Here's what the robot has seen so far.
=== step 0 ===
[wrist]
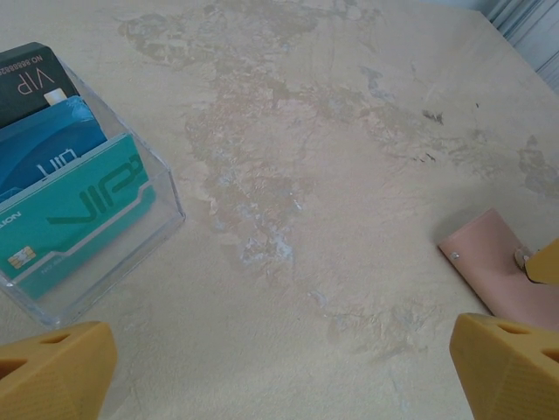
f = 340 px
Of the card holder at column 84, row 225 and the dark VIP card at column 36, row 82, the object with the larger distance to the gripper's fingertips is the dark VIP card.
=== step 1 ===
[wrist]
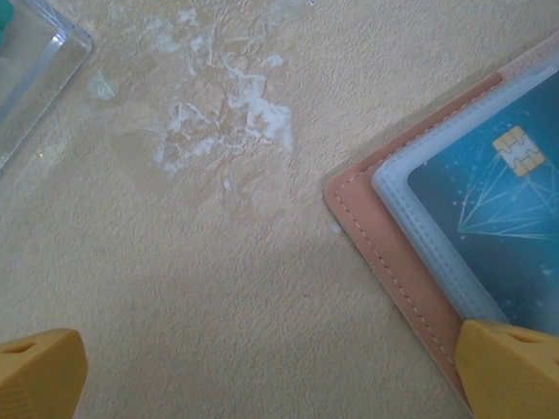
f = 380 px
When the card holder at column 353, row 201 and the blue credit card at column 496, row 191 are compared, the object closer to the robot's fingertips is the card holder.
